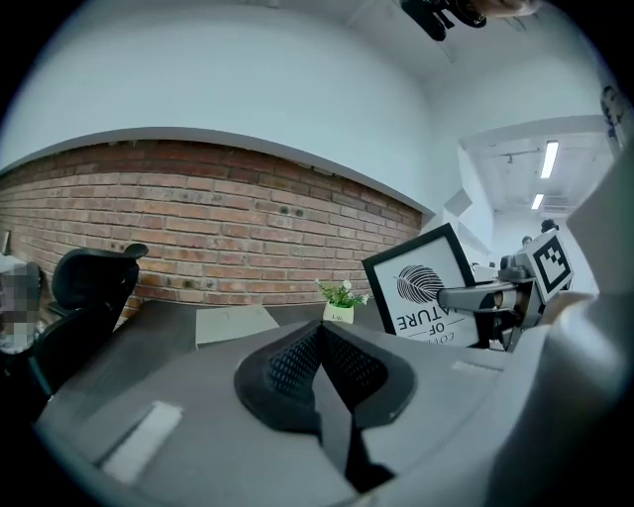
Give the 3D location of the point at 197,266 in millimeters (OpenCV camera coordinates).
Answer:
(-472, 65, 496)

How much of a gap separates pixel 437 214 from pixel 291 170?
44.68 inches

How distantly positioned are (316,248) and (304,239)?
7.4 centimetres

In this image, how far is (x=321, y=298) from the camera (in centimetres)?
75.2

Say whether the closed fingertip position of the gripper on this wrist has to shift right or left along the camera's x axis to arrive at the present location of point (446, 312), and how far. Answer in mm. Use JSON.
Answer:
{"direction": "right", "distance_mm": 183}

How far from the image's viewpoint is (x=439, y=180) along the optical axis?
3.147 ft

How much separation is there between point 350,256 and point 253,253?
0.495 metres

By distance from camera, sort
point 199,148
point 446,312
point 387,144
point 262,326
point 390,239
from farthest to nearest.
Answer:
point 390,239, point 387,144, point 199,148, point 262,326, point 446,312

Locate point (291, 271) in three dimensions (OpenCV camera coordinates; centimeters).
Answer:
(-11.9, 9.7, 67.1)

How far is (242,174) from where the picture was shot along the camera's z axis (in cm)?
53.6

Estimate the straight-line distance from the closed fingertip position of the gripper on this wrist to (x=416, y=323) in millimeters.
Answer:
179

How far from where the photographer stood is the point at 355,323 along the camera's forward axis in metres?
0.566

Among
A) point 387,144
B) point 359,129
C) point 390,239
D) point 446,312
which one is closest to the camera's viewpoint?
point 446,312

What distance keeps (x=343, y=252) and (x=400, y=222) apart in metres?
0.538

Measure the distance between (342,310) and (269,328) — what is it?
27.1cm

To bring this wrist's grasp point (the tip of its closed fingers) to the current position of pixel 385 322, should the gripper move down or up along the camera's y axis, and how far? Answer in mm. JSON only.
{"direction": "down", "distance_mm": 63}

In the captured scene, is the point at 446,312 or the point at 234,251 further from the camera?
the point at 234,251

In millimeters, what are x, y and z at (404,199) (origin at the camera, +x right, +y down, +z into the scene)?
(552, -325, 852)

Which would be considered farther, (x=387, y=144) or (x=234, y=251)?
(x=387, y=144)

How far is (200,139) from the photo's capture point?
0.394 meters

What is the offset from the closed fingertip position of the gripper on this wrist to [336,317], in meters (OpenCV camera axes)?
(0.061, 0.200, 0.427)

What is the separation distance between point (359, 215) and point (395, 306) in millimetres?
671

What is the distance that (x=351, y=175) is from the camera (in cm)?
66.5

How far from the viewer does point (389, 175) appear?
707mm

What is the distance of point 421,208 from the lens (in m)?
0.944

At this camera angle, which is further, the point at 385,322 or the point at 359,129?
the point at 359,129

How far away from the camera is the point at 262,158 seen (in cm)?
56.1
